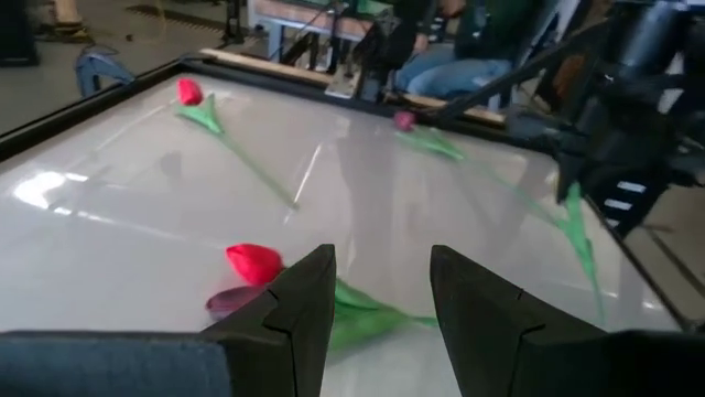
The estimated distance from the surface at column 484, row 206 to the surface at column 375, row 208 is 16 cm.
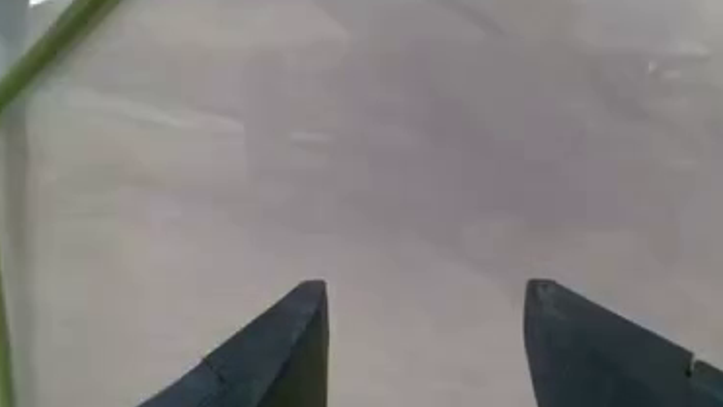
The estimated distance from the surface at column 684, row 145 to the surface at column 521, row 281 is 4 cm.
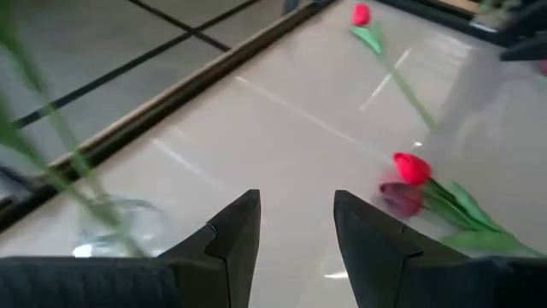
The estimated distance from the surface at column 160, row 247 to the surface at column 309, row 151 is 21 cm.
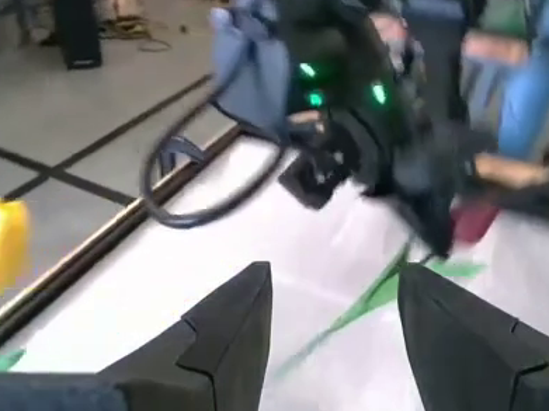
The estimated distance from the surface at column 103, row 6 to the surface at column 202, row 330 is 469 cm.
